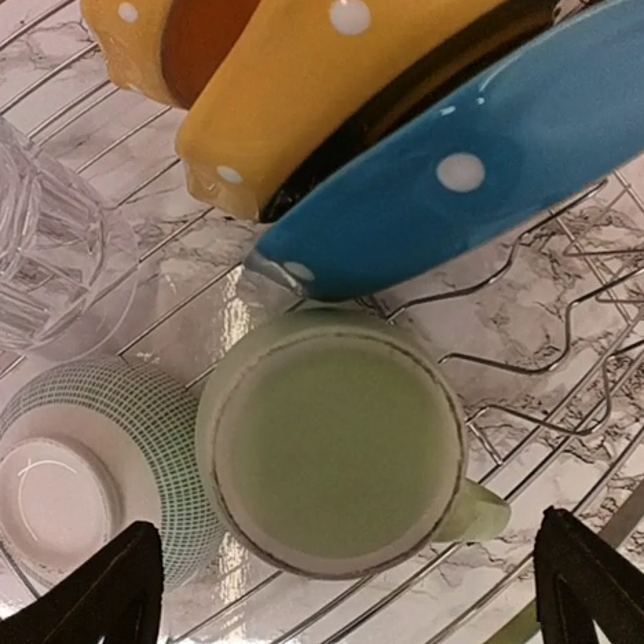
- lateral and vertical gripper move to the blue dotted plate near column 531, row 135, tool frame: Right by 0.027 m, up by 0.083 m.
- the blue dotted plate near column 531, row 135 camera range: 0.064 m.
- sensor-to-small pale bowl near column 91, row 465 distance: 0.131 m.
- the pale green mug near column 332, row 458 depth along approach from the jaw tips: 0.012 m.
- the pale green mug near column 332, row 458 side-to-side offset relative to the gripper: Left by 0.003 m.
